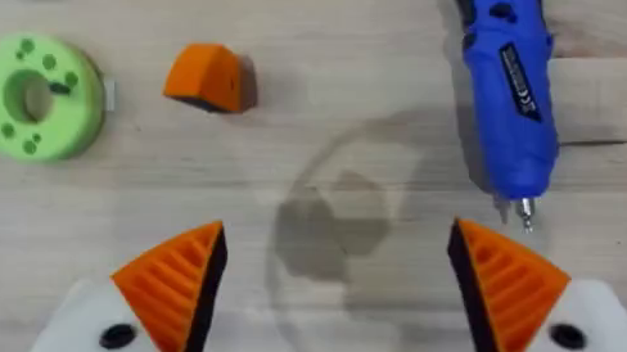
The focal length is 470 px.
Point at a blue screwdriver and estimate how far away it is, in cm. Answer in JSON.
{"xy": [508, 91], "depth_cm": 28.6}
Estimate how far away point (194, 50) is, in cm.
27.6
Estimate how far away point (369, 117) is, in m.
0.335
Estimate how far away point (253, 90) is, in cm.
33.9
